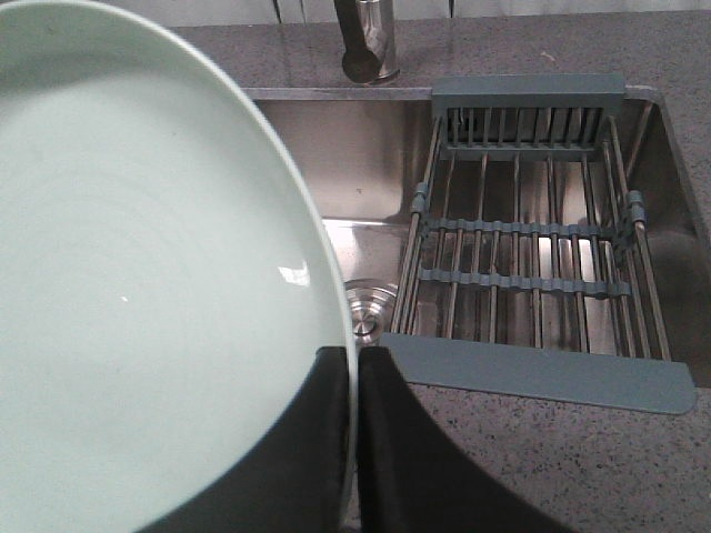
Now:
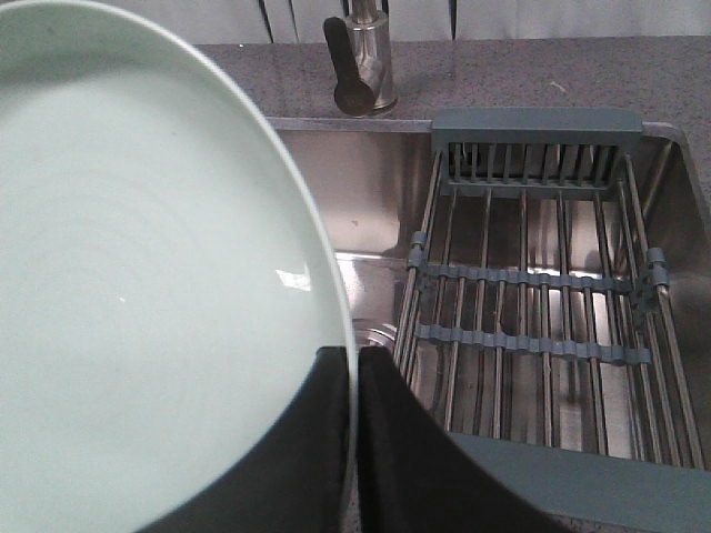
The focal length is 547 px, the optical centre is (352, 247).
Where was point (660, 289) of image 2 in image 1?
[638, 224]
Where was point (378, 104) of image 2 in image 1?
[381, 74]
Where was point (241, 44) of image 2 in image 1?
[250, 25]
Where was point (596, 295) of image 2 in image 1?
[581, 241]
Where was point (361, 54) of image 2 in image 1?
[367, 26]
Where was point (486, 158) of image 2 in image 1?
[482, 123]
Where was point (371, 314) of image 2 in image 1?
[374, 275]
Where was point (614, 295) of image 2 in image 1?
[598, 240]
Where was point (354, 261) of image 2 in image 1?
[358, 228]
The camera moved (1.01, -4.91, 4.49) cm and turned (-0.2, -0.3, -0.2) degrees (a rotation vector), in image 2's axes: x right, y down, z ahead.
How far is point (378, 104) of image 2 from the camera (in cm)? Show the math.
In image 1: (381, 74)
Lens distortion: small
With the camera's turn undone = (381, 74) rotated by (0.2, 0.3, 0.2) degrees = (385, 72)
Disparity in y = 72 - 104 = -32 px
Pixels from centre = 72 - 247 = -175 px
Depth = (focal length * move down - pixels from centre * move ahead) / disparity = (547 * (-4.91) - (-175) * 4.49) / (-32) = (-2685.77 - (-785.75)) / (-32) = -1900.02 / (-32) = 59.4 cm
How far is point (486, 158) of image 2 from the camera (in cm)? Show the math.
In image 1: (482, 123)
Lens distortion: small
With the camera's turn undone = (482, 123) rotated by (0.2, 0.3, 0.2) degrees = (486, 121)
Disparity in y = 121 - 158 = -37 px
Pixels from centre = 121 - 247 = -126 px
Depth = (focal length * move down - pixels from centre * move ahead) / disparity = (547 * (-4.91) - (-126) * 4.49) / (-37) = (-2685.77 - (-565.74)) / (-37) = -2120.03 / (-37) = 57.3 cm
